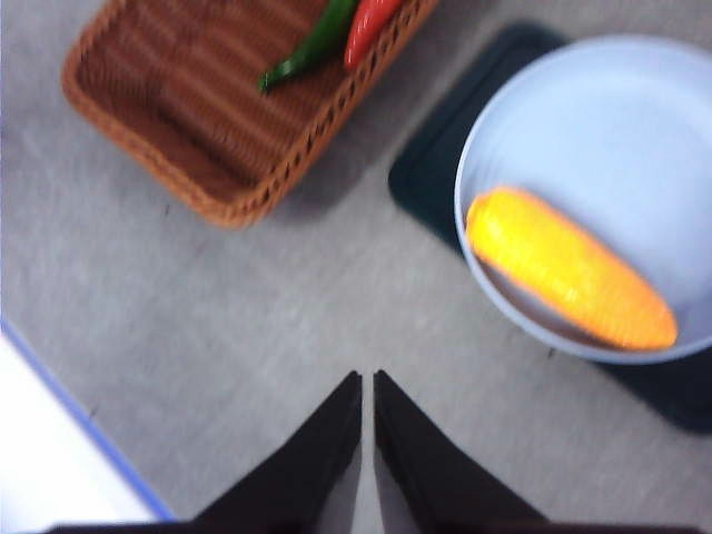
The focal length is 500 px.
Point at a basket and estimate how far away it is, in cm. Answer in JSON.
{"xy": [190, 124], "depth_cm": 39.1}
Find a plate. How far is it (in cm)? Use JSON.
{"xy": [601, 124], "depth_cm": 34.6}
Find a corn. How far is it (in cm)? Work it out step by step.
Position in the image: (567, 270)
Edges: (473, 202), (670, 345)
Span in pixels = sqrt((670 - 473)**2 + (345 - 202)**2) = 243 px
Physical span ~ 14.0 cm
Depth = focal length * physical span / span in pixels = 500 * 14.0 / 243 = 28.8 cm
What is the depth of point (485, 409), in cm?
32.9
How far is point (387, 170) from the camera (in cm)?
37.1
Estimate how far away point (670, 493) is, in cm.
30.4
